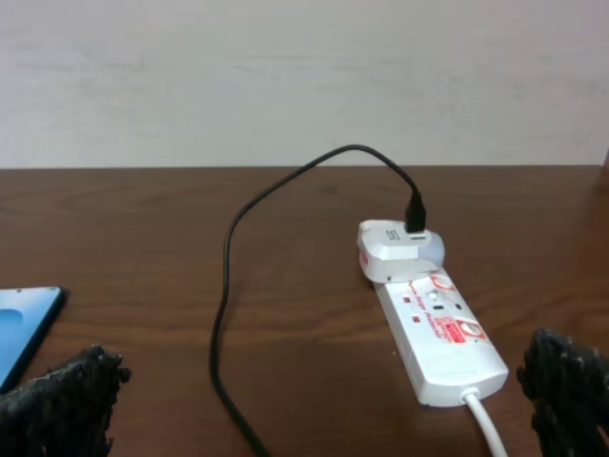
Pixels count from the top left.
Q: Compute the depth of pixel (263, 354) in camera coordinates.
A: The distance between the lens and pixel (263, 354) is 30.8 cm.
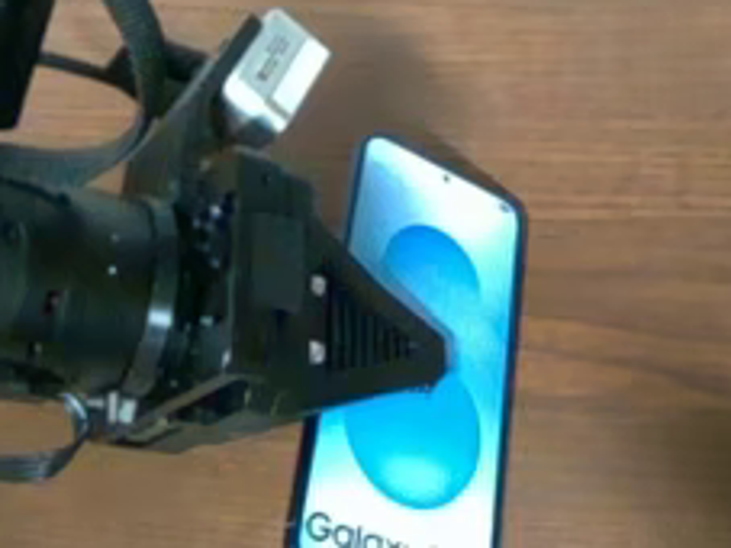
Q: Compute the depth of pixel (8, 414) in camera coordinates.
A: The distance between the lens and pixel (8, 414) is 42.1 cm.
